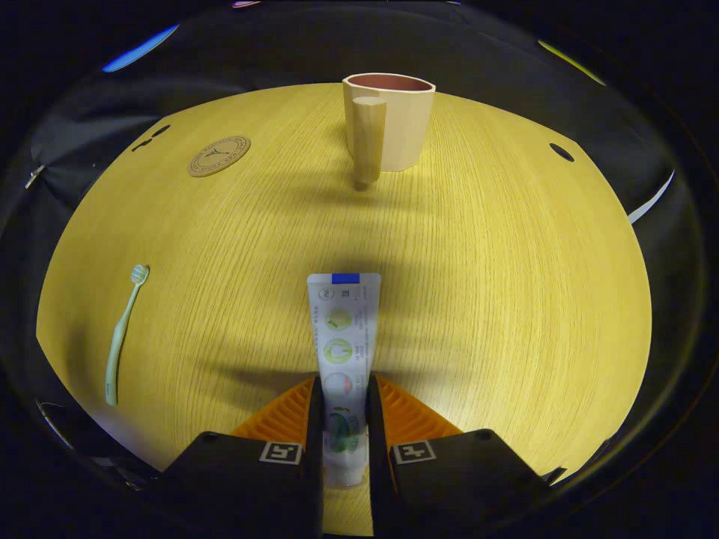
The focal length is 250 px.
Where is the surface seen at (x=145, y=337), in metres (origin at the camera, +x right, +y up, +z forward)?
(-0.192, -0.069, 0.144)

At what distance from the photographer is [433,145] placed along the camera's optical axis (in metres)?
0.240

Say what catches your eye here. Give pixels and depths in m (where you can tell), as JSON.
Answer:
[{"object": "white toothpaste tube", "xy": [342, 329], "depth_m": 0.120}, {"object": "wooden desk", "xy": [505, 299], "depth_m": 0.162}, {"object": "round brown coaster", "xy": [218, 155], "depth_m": 0.242}, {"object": "pale green toothbrush", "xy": [114, 361]}, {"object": "beige cup", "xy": [389, 123]}]

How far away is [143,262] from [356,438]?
0.871ft

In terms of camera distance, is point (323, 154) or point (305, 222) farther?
point (323, 154)

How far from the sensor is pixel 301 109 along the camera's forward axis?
28.8 cm

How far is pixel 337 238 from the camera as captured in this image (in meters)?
0.184

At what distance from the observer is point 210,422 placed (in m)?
0.119

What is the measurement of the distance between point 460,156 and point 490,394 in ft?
0.876

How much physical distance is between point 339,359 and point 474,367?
9.6 centimetres

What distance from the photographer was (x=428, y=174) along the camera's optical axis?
0.709ft

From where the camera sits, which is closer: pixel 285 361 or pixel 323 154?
pixel 285 361

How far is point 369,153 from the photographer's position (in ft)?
0.528

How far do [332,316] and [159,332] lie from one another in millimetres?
163

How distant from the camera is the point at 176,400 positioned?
12.4 cm

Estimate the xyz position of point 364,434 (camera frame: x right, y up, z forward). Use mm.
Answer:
(5, -109, 110)

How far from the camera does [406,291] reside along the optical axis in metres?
0.165

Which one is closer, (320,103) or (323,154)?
(323,154)
